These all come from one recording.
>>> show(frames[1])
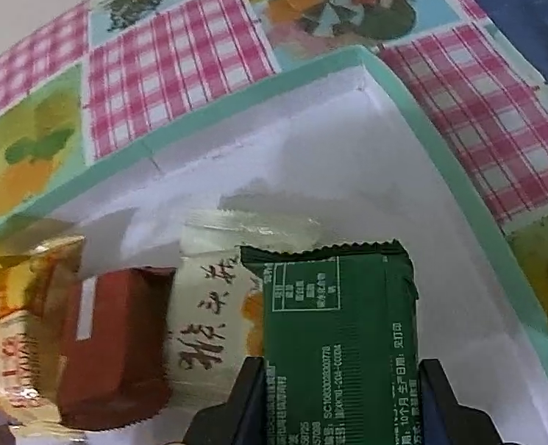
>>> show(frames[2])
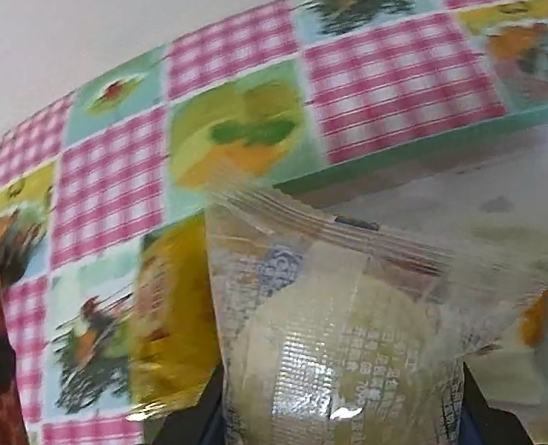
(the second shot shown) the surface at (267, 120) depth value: 323 millimeters.
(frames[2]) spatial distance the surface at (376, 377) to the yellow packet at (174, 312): 132 millimeters.
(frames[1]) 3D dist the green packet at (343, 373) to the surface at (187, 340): 87 millimeters.
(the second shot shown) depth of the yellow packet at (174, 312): 202 millimeters.
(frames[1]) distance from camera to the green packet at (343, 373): 105 millimeters.
